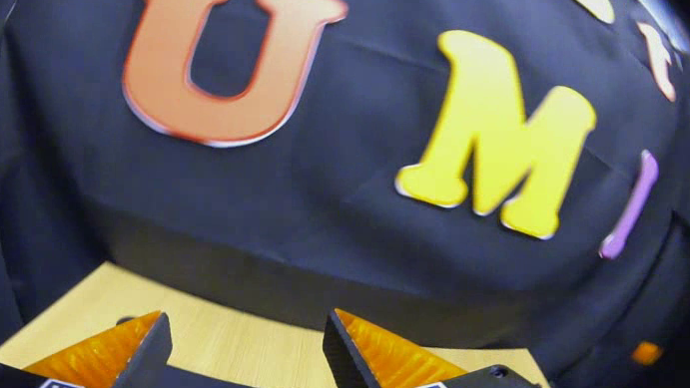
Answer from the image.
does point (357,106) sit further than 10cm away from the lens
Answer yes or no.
yes

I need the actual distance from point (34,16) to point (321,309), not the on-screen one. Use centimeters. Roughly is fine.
Straight line: 39cm.

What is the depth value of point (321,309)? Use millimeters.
Around 269mm.

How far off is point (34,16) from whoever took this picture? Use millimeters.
I'd say 125mm.

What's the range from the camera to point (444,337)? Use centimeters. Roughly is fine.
It's 32cm away.

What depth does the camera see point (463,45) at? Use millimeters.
Roughly 208mm from the viewpoint.

